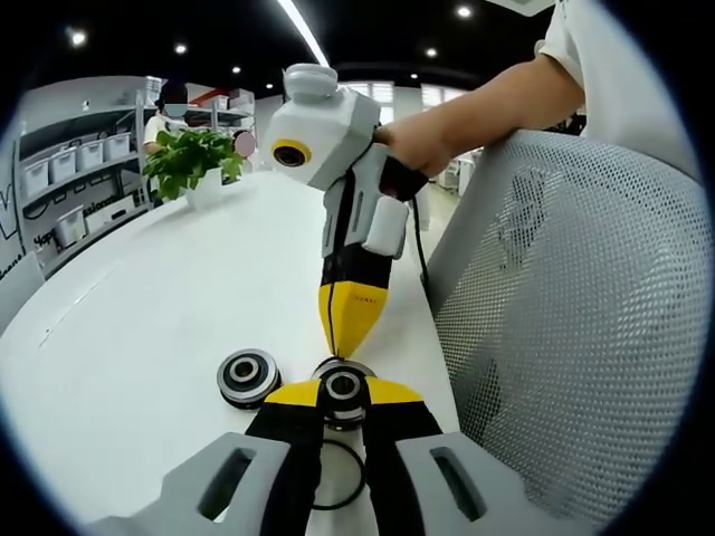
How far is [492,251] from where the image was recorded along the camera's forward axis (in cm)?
18.3

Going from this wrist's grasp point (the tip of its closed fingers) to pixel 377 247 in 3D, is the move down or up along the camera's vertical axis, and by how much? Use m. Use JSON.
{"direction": "up", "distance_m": 0.072}

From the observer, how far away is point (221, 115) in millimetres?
2782

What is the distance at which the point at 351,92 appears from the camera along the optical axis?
4.98 inches

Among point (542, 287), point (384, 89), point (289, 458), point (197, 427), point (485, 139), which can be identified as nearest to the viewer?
point (289, 458)

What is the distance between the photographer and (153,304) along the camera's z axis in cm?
21.8

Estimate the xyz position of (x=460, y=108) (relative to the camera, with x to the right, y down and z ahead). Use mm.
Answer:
(99, -151, 163)

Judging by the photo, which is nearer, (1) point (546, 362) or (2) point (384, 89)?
(1) point (546, 362)

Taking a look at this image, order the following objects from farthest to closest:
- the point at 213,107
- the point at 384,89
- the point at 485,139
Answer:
the point at 384,89 > the point at 213,107 > the point at 485,139

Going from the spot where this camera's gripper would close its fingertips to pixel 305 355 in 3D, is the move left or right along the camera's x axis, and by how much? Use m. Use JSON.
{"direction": "left", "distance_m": 0.039}

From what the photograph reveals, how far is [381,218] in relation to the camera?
0.403 feet

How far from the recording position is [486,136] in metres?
0.175

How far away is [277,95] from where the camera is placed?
13.384 ft

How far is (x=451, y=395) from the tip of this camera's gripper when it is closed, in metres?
0.067

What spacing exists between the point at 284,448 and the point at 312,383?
5.0cm

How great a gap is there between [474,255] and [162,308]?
34.9 cm

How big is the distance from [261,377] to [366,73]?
5873 millimetres

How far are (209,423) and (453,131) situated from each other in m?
0.298

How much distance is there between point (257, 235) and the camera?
1.306 feet

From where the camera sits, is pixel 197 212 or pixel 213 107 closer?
pixel 197 212

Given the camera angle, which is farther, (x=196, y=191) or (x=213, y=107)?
(x=213, y=107)

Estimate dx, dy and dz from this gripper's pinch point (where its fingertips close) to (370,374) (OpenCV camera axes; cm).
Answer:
(0.7, 0.3, 1.6)

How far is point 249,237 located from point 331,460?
1.242 feet

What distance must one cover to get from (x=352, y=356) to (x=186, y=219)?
0.693m

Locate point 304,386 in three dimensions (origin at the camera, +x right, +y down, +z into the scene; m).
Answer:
(-0.022, 0.053, 0.098)

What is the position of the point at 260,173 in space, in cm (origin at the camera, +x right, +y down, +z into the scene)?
(-65.9, -70.3, 149.1)

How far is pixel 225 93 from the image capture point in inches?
113.30
